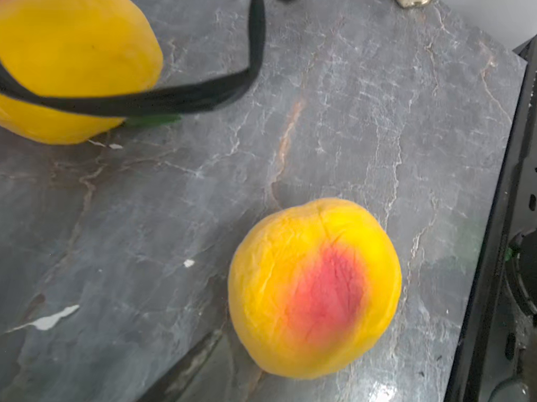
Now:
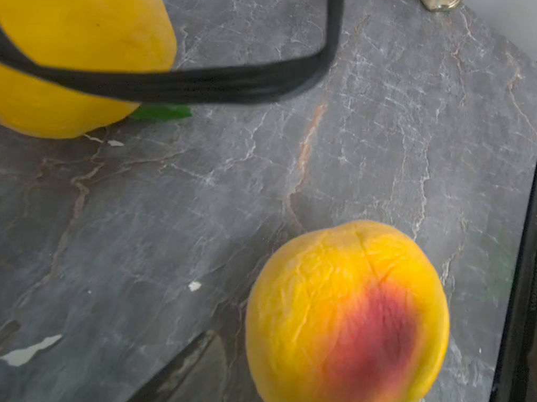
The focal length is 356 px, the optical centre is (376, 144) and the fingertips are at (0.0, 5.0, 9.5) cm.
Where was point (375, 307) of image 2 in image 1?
[328, 262]
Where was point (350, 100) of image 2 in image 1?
[326, 97]
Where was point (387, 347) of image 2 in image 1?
[339, 294]
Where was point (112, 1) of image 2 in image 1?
[104, 26]
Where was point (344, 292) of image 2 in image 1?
[302, 252]
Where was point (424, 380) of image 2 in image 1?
[376, 324]
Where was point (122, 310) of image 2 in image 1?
[128, 284]
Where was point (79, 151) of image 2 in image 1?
[85, 155]
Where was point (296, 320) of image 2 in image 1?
[263, 275]
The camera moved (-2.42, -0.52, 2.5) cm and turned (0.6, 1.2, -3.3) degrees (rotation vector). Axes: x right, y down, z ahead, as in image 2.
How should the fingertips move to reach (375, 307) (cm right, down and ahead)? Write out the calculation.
Same point in image 1: (328, 262)
Lens distortion: small
Without the rotation = (328, 262) rotated by (-0.6, -1.2, 3.3) degrees = (313, 263)
Parallax in x = 313 - 375 = -62 px
Pixels from centre = 313 - 376 = -63 px
Depth = (focal length * move right - pixels from centre * move ahead) / parallax = (356 * (-2.42) - (-63) * 2.5) / (-62) = (-861.52 - (-157.5)) / (-62) = -704.02 / (-62) = 11.4 cm
Right of the camera ≈ 0.0 cm
Down from the camera ≈ 4.9 cm
From the fingertips = (right, down, depth) - fingertips = (0.0, 4.9, 11.4) - (0.0, 5.0, 9.5) = (0.0, -0.1, 1.9) cm
Would the fingertips close on that exact spot? no
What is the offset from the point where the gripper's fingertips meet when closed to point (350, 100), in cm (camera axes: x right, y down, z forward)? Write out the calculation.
Same point in image 1: (326, 97)
Lens distortion: small
Without the rotation = (326, 97) rotated by (-0.6, -1.2, 3.3) degrees = (321, 98)
Parallax in x = 321 - 350 = -29 px
Pixels from centre = 321 - 376 = -55 px
Depth = (focal length * move right - pixels from centre * move ahead) / parallax = (356 * (-2.42) - (-55) * 2.5) / (-29) = (-861.52 - (-137.5)) / (-29) = -724.02 / (-29) = 25.0 cm
Right of the camera ≈ -1.8 cm
Down from the camera ≈ -2.9 cm
From the fingertips = (right, down, depth) - fingertips = (-1.8, -2.9, 25.0) - (0.0, 5.0, 9.5) = (-1.8, -7.9, 15.5) cm
Would the fingertips close on that exact spot? no
